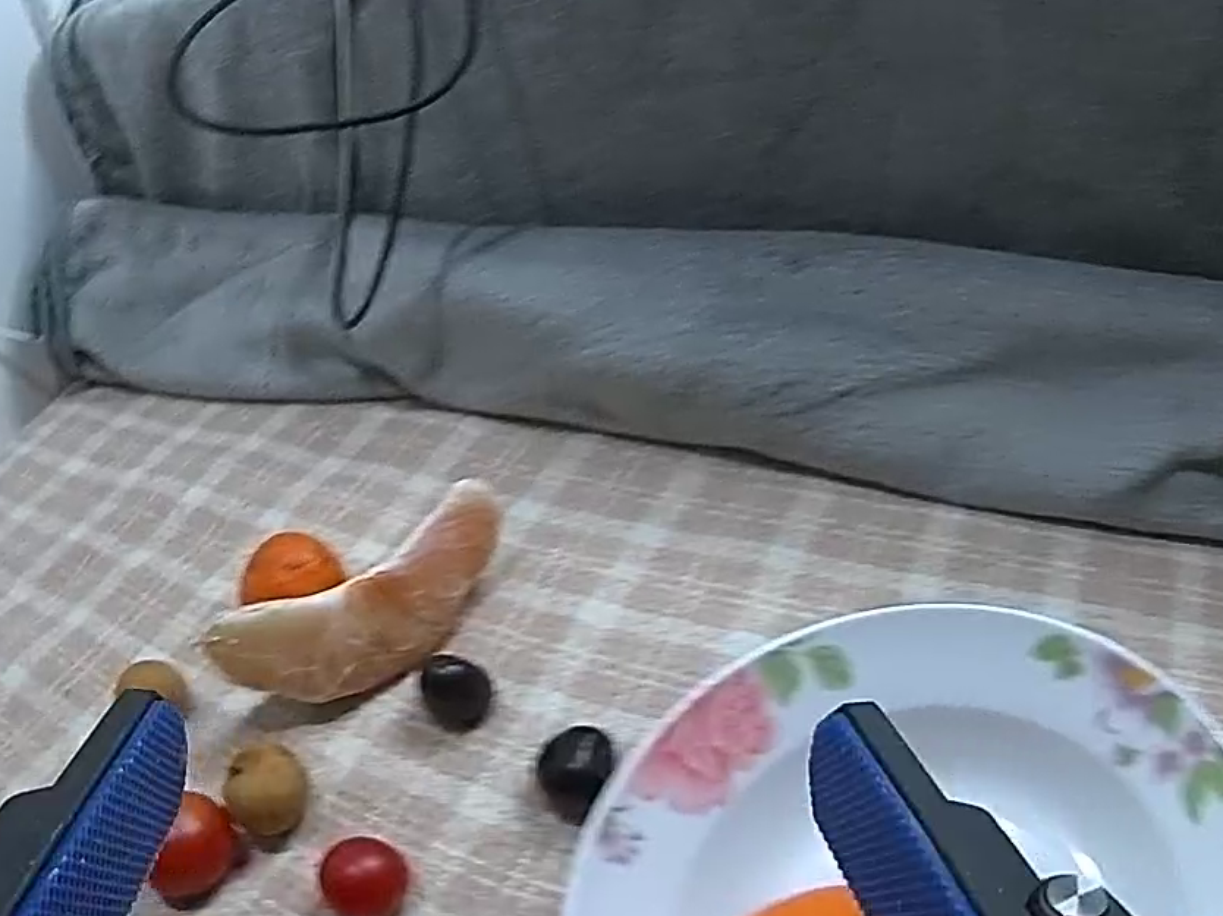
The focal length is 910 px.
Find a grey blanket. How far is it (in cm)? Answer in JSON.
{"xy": [896, 185], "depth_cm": 29.2}
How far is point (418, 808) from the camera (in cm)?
25.1
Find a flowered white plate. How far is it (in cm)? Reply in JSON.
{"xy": [1036, 720], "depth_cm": 20.2}
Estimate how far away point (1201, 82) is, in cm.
20.6
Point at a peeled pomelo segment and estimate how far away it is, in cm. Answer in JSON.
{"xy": [326, 648], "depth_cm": 27.4}
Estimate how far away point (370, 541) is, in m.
0.344
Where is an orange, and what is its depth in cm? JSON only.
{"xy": [294, 562], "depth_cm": 29.8}
